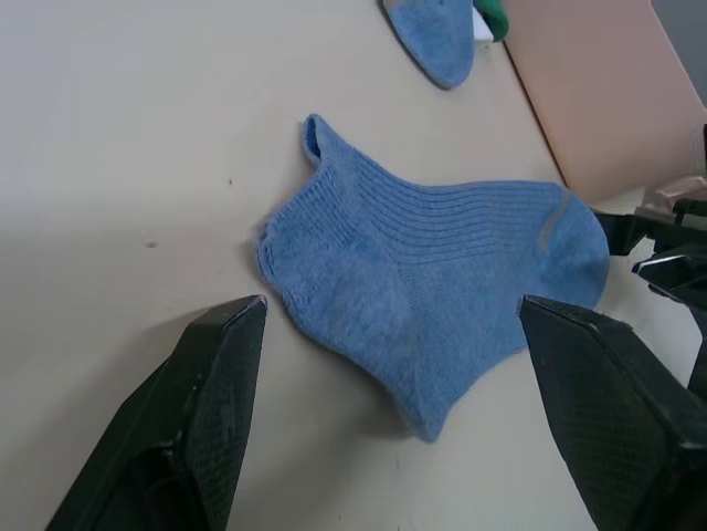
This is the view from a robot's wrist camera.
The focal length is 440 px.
> Of the two, the point at (415, 295) and the point at (601, 170), which one is farther back? Tell me briefly.
Farther: the point at (601, 170)
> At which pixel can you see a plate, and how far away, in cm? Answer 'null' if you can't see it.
null
> which is deeper the point at (388, 200) or the point at (587, 288)
Tell me briefly.
The point at (587, 288), by depth.
> Give the pixel coordinates of any sock. Answer 'null' if you can't see it.
(431, 299)
